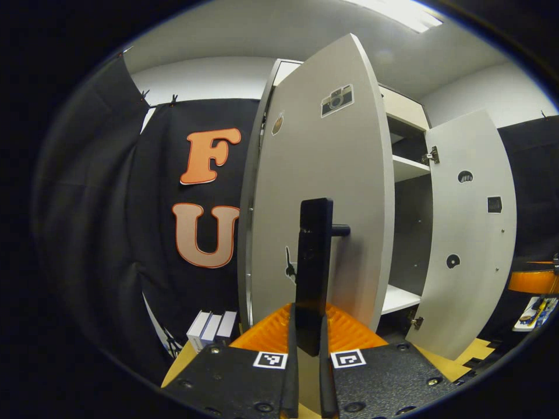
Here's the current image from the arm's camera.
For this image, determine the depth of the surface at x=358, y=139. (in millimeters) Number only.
102
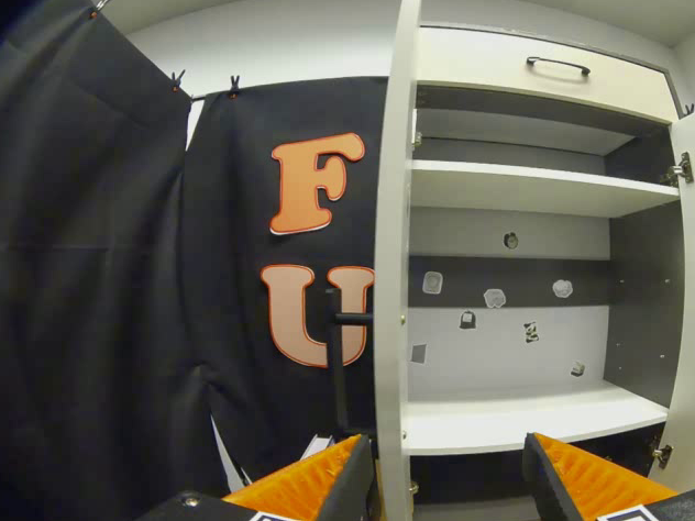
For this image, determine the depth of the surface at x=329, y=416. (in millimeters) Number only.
476
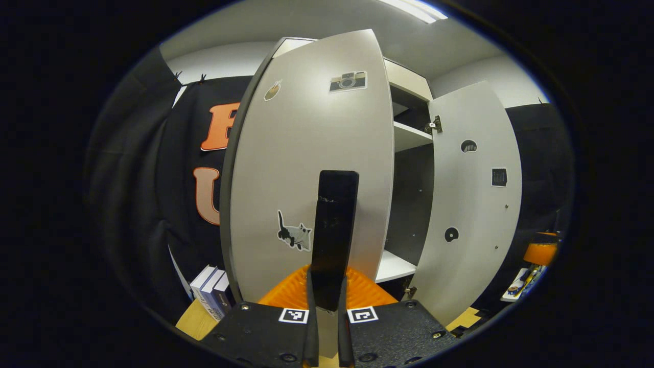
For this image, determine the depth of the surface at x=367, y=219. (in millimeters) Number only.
107
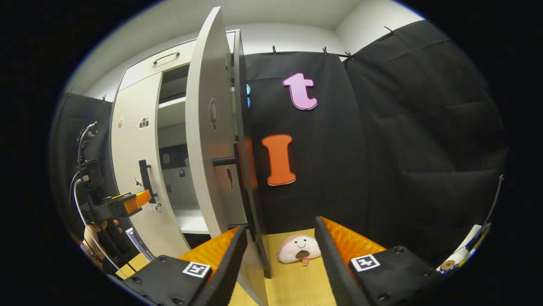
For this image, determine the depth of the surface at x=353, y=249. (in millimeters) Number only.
71
